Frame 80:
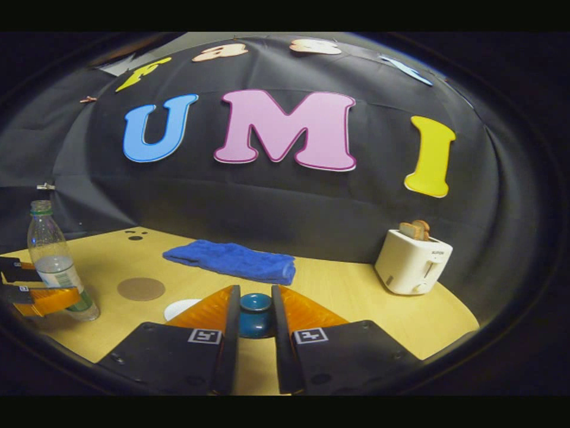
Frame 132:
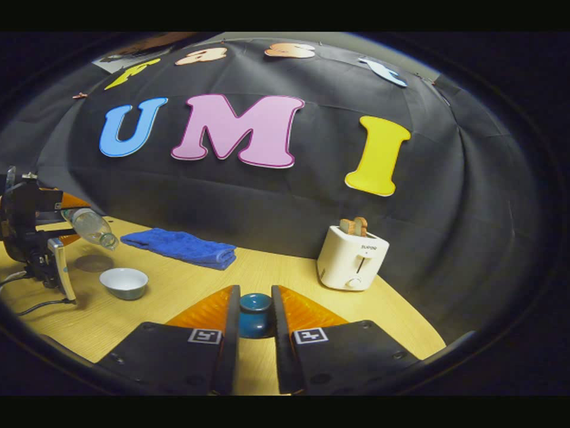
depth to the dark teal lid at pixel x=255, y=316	11 centimetres
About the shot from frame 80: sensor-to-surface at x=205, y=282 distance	36 centimetres
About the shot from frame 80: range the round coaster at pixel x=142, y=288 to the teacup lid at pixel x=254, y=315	32 centimetres
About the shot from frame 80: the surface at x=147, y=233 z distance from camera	59 centimetres
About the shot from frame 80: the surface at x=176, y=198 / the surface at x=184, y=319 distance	59 centimetres
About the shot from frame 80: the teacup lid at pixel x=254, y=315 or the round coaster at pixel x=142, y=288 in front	the teacup lid
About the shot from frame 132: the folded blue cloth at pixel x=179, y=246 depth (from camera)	48 centimetres
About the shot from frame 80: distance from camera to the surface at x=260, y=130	49 centimetres
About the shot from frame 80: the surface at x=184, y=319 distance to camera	8 centimetres
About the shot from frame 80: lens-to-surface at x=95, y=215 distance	54 centimetres
